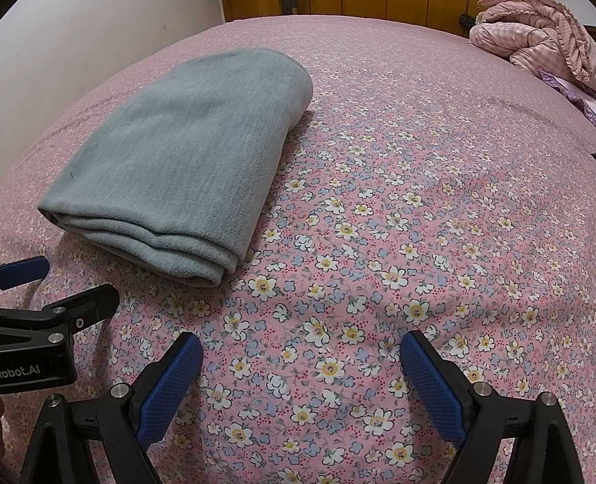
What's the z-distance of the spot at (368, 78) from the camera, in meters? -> 0.255
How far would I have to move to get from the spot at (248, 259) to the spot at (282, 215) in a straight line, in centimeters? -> 3.0
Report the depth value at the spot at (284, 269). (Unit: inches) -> 4.8
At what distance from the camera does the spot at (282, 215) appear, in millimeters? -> 140
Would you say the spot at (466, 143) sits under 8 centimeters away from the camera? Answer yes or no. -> No
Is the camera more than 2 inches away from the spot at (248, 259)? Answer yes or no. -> Yes
